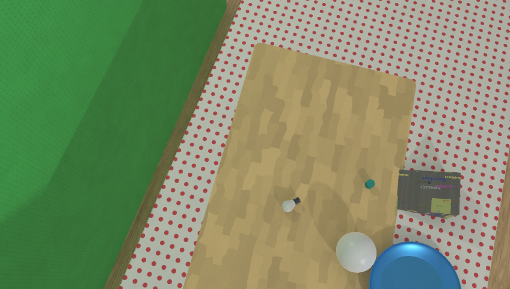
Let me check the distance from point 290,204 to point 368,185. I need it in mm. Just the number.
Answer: 151
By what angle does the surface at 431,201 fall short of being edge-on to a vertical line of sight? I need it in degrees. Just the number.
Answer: 63
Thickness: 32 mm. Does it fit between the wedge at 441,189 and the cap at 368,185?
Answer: Yep
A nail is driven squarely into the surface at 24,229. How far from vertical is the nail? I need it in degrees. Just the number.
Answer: 90
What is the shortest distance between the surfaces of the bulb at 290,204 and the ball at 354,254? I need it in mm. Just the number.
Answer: 93
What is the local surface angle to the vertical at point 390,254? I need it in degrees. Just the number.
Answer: 61
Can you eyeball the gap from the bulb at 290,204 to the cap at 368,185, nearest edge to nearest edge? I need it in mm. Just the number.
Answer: 127
